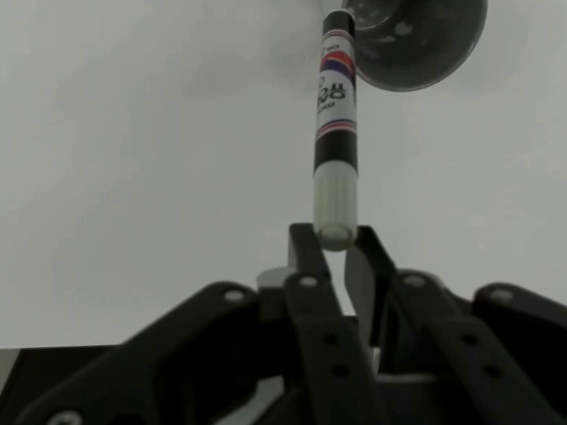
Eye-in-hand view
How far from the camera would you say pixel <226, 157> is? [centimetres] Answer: 47.2
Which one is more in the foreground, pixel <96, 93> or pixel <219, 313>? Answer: pixel <219, 313>
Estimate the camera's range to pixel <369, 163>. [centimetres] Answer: 49.1
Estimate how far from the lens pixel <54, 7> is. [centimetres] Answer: 39.2
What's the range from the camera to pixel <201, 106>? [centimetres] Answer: 44.6
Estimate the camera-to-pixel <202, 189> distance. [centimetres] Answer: 48.7
